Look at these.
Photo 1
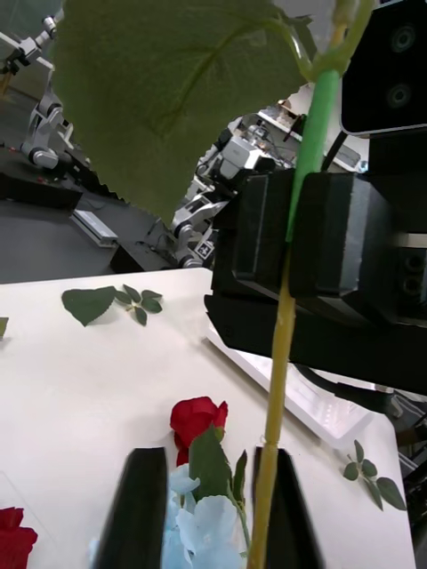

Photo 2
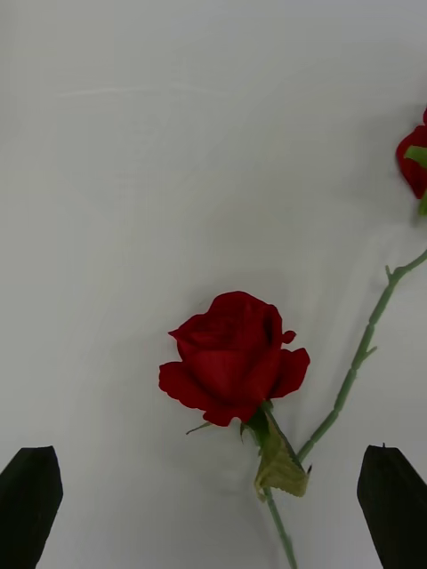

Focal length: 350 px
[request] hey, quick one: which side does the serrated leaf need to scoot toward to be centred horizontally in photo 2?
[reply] Left.
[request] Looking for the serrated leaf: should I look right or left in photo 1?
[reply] Left.
